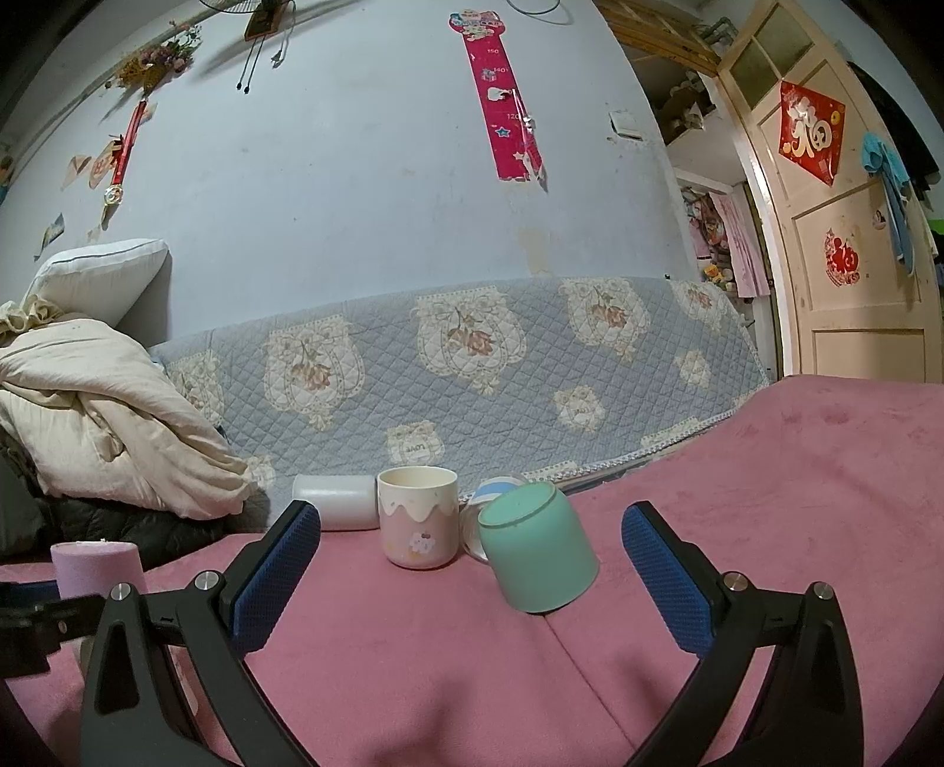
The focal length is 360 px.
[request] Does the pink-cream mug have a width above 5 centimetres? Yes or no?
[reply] yes
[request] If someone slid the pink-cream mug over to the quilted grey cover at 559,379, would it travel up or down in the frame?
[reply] up
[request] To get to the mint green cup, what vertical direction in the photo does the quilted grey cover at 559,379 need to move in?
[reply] down
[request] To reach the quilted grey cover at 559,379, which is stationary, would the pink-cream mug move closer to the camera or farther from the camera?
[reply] farther
